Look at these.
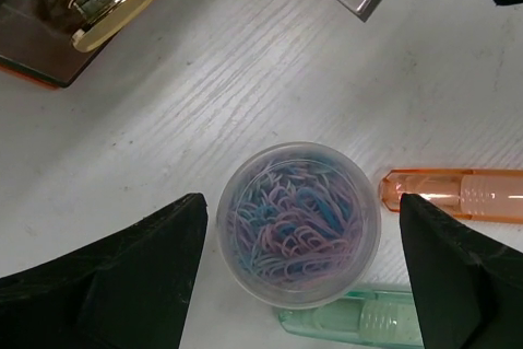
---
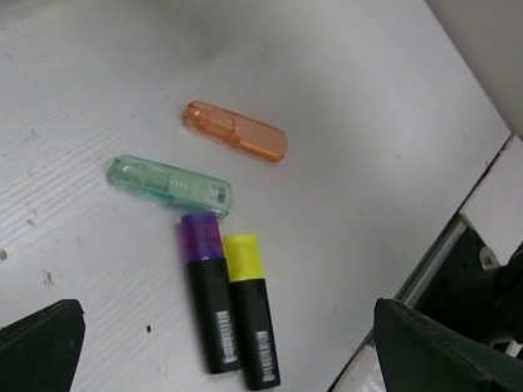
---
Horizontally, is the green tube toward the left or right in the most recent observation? Left.
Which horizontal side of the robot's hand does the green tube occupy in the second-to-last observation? Right.
